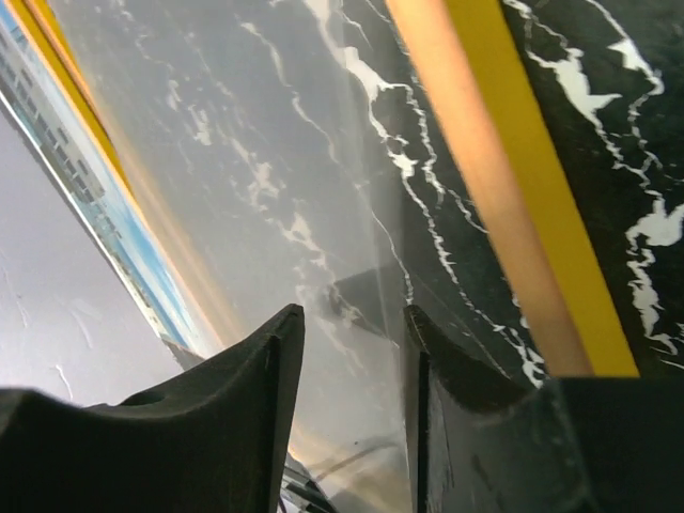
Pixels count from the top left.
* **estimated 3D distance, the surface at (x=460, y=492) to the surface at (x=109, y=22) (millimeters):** 314
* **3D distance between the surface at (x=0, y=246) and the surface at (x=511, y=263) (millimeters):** 824
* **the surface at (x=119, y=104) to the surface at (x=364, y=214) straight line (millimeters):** 239
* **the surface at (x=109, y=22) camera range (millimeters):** 278
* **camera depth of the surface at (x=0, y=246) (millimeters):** 727
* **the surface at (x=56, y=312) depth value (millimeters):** 738
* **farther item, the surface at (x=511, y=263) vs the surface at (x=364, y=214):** surface at (x=364, y=214)
